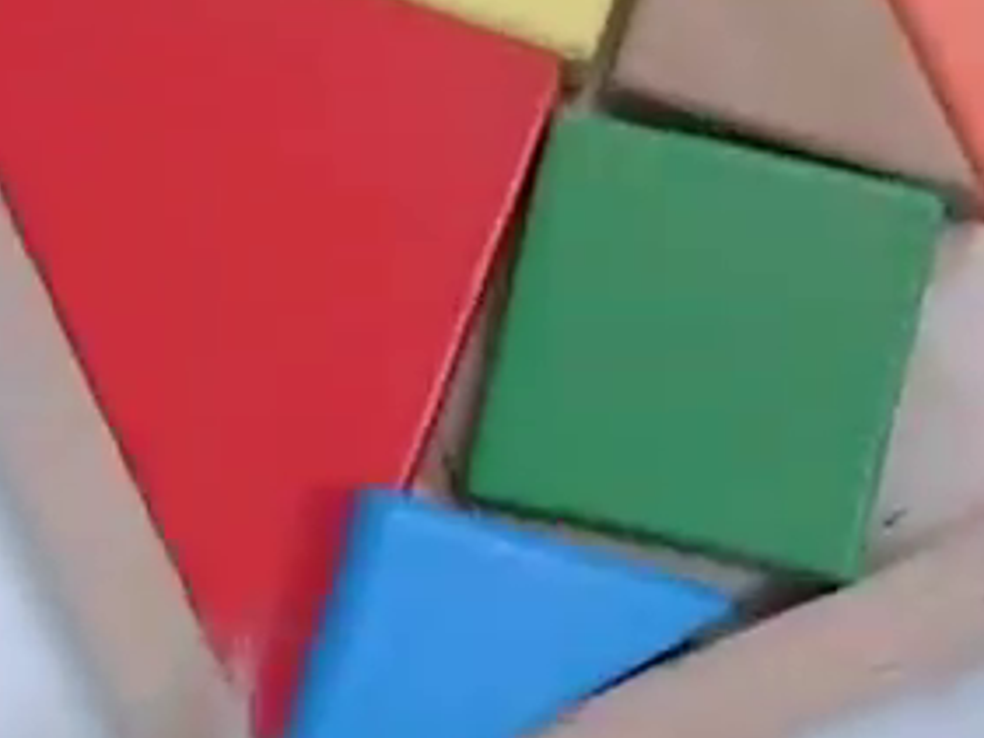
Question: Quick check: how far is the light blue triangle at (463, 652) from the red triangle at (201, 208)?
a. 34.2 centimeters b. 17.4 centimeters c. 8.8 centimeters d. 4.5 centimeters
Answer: d. 4.5 centimeters

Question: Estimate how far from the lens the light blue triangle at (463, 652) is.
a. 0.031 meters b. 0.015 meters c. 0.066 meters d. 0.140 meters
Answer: d. 0.140 meters

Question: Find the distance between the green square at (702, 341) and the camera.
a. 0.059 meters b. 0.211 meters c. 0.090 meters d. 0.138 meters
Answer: d. 0.138 meters

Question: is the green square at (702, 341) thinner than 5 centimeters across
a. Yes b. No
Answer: a. Yes

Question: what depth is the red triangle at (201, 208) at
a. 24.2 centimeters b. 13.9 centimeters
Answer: b. 13.9 centimeters

